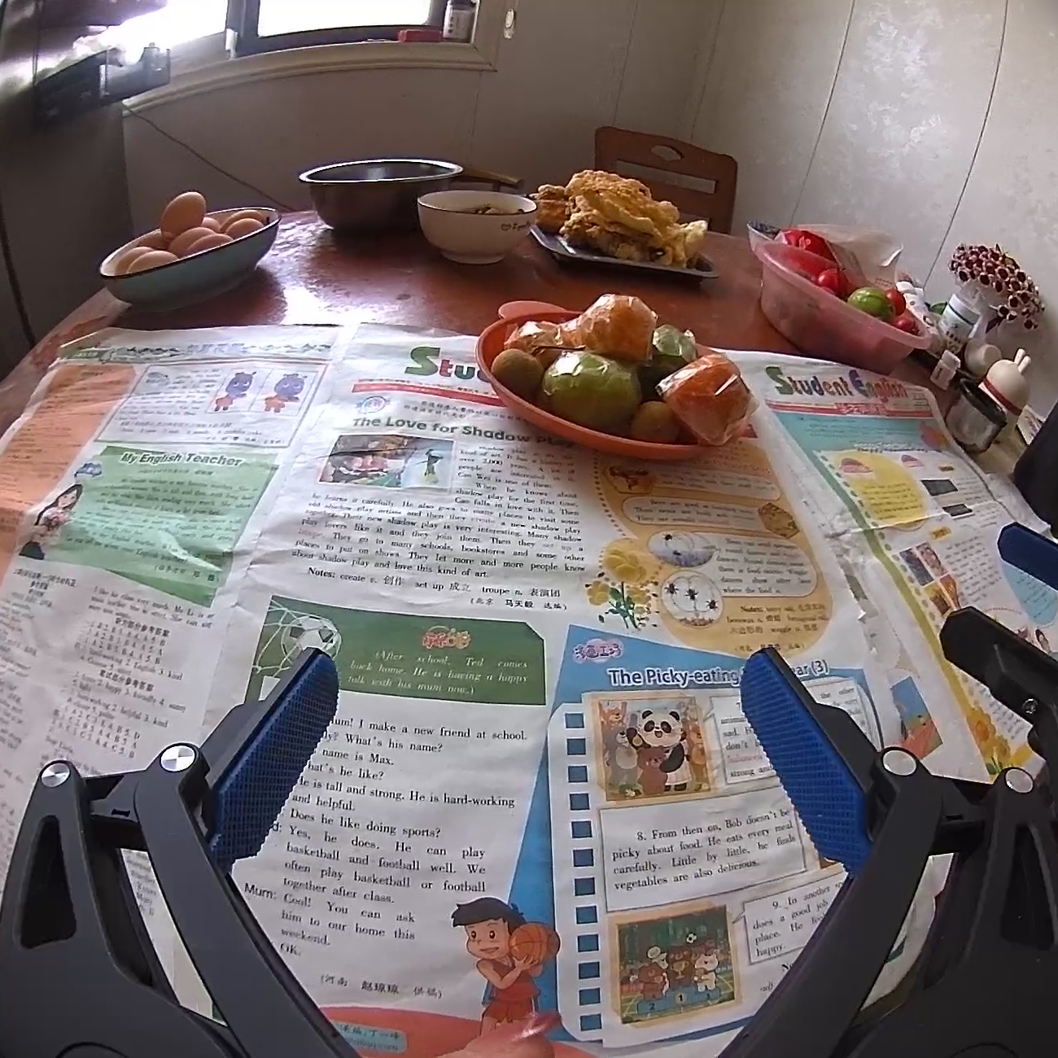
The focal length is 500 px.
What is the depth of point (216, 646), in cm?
15.4
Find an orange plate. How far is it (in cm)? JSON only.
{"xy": [517, 313], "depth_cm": 29.8}
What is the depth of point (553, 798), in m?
0.141
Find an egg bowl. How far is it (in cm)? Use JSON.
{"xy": [186, 281], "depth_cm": 29.9}
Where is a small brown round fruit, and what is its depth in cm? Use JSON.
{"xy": [517, 369], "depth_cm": 24.4}
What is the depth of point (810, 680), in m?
0.181
